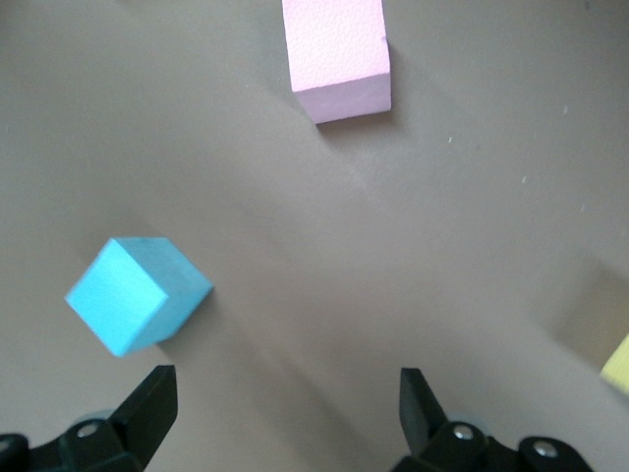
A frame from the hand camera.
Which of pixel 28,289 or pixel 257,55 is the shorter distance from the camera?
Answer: pixel 257,55
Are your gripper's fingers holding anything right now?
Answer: No, nothing
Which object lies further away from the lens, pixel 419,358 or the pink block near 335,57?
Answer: pixel 419,358
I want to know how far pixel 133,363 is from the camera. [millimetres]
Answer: 331 mm
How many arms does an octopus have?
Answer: Eight arms
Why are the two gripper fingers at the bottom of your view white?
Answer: They aren't white; the gripper fingers are black.
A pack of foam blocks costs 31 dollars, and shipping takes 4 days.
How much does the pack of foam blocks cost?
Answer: The pack of foam blocks costs 31 dollars.
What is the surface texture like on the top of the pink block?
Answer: Bumpy and dimpled
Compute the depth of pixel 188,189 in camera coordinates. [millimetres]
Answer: 319 mm
